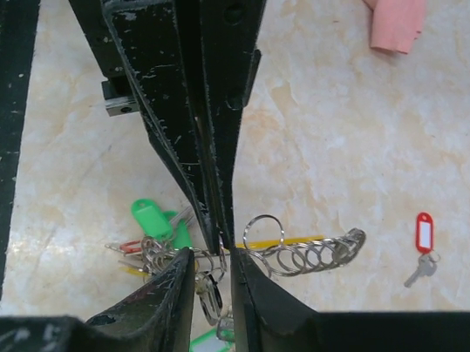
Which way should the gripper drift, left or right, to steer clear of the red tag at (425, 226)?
left

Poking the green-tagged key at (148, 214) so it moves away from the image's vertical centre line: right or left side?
right

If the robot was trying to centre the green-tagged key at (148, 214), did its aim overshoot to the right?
yes

